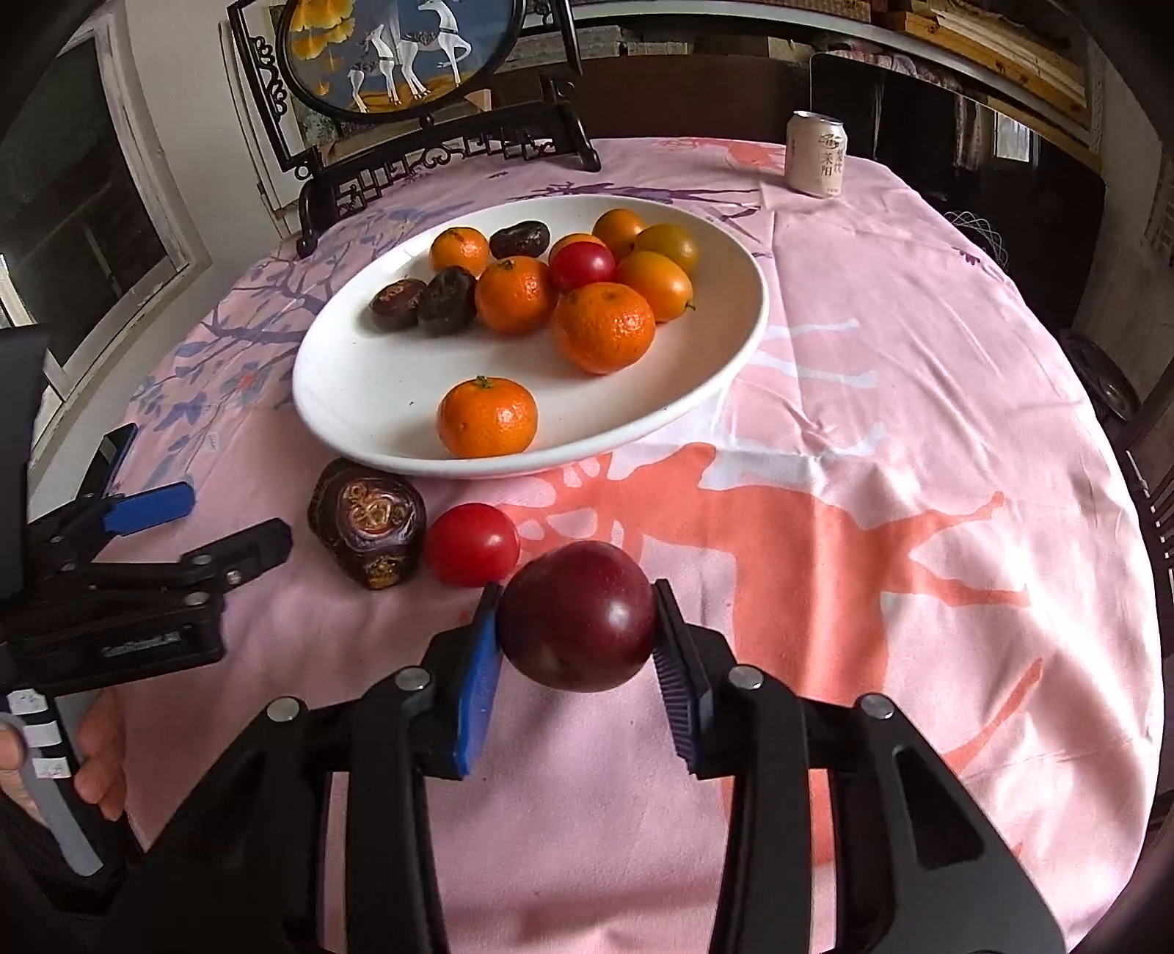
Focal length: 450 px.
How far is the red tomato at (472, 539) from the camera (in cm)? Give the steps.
True size ~ 2.8 cm
Opposite edges: (472, 503), (472, 586)
Apparent size = 586 - 503 = 83 px
Distance from the camera = focal length * true size / apparent size = 450 * 2.8 / 83 = 15.2 cm
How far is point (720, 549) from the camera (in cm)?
15.2
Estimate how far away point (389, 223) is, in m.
0.414
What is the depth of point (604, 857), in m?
0.097
